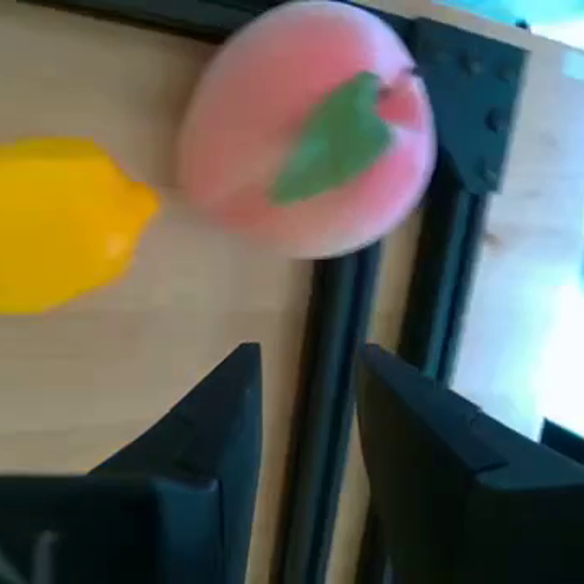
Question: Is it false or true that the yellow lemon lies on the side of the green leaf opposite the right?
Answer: True

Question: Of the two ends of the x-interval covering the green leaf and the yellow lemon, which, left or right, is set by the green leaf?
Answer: Right

